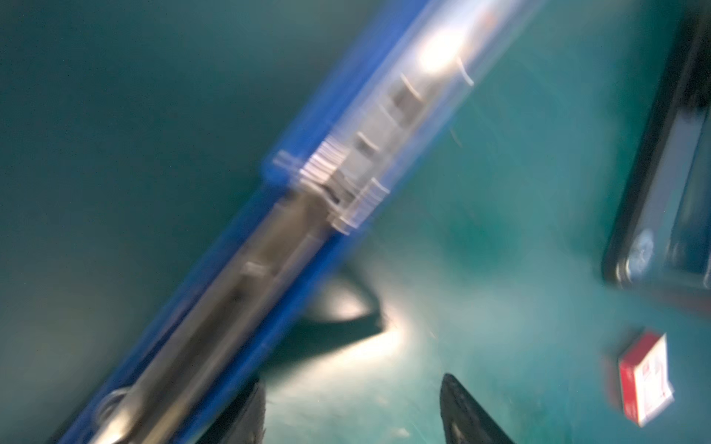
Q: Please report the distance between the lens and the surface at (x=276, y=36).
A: That's 7.5cm.
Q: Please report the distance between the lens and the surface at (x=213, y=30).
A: That's 7.0cm.
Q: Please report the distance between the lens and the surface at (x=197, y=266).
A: That's 8.0cm.
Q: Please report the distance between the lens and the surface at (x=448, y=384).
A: That's 8.8cm.
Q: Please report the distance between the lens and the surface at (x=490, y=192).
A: That's 11.5cm.
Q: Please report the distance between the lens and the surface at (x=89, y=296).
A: That's 7.2cm.
